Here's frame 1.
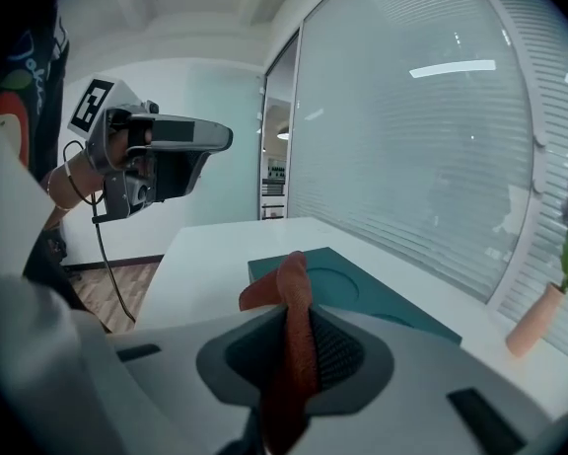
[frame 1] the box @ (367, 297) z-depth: 0.15 meters
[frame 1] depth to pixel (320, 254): 0.25 meters
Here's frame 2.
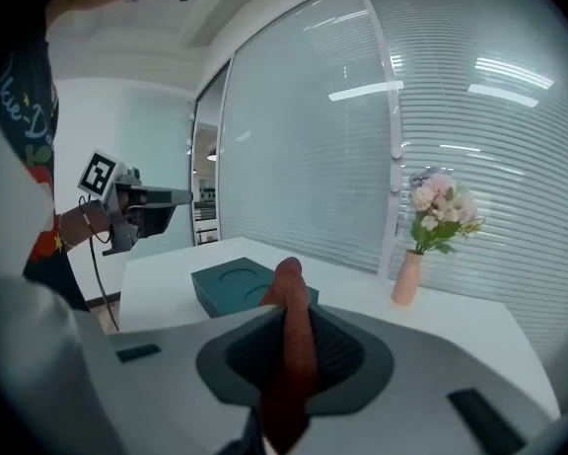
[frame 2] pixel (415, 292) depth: 0.26 meters
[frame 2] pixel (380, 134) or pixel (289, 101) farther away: Pixel (289, 101)
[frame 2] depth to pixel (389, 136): 0.35 meters
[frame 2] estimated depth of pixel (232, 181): 0.97 meters
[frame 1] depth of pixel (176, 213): 1.64 meters
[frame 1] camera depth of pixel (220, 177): 1.71 meters
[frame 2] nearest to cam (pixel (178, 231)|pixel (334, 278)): Pixel (334, 278)
